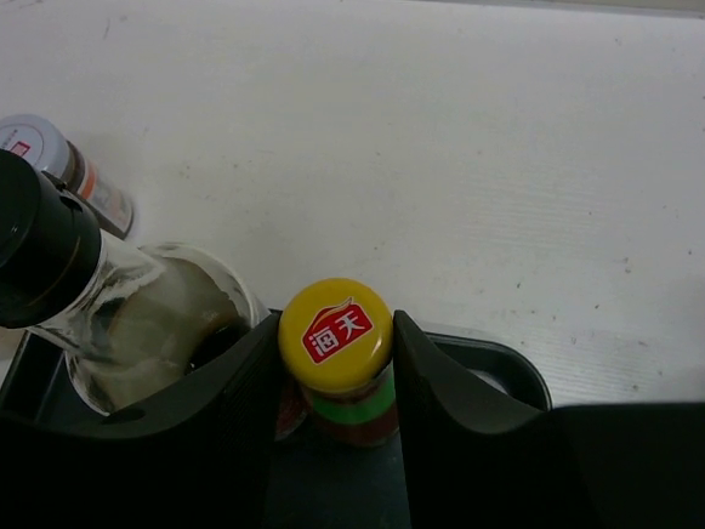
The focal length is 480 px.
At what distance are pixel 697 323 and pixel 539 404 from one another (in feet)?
0.424

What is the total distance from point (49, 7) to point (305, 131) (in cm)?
32.0

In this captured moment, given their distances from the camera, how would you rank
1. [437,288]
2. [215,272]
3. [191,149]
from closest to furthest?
[215,272], [437,288], [191,149]

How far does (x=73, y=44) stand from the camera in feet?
1.495

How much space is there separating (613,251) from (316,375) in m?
0.286

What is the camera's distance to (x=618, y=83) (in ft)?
1.279

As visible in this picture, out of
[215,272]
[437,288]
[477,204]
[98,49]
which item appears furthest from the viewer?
[98,49]

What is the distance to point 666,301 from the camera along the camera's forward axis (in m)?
0.319

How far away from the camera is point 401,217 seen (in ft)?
1.171

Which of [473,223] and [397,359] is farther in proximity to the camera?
[473,223]

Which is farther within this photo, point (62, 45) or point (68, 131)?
point (62, 45)

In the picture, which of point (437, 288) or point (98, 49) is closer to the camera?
point (437, 288)

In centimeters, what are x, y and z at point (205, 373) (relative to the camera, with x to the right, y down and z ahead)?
(-3.0, 2.2, 9.7)

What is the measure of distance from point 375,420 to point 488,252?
0.193m

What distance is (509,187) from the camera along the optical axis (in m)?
0.360

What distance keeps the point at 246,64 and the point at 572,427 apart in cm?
45.3

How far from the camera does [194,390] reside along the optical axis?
8.8cm

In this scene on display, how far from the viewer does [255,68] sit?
42.5cm

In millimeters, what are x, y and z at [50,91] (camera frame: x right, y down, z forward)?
(-278, -159, 434)

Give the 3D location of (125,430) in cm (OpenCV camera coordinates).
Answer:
(-3.1, 2.3, 6.5)

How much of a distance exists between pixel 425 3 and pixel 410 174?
189 millimetres

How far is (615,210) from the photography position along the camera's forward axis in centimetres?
34.7

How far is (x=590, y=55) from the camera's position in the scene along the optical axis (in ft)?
1.322
